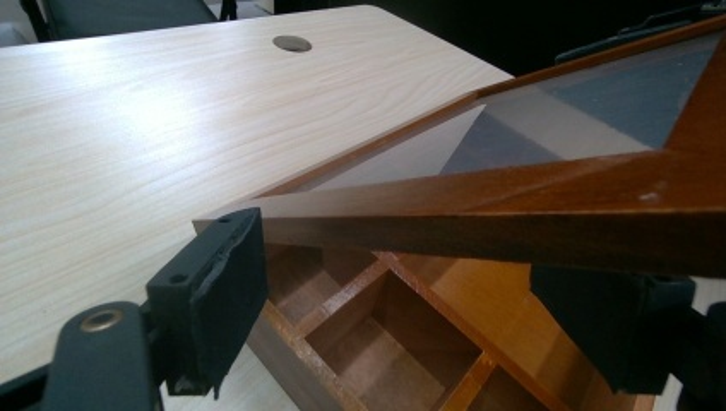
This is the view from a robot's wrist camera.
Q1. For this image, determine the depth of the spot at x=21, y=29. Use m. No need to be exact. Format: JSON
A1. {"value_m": 1.26}

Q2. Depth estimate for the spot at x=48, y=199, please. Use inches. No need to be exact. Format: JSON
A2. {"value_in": 9}

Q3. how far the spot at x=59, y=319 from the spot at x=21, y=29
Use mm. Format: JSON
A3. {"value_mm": 1605}

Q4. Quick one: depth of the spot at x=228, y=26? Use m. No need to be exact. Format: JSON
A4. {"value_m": 0.47}

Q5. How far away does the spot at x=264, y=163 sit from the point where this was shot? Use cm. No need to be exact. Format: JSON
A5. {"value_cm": 30}

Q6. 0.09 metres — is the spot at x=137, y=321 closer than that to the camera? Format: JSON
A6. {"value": true}

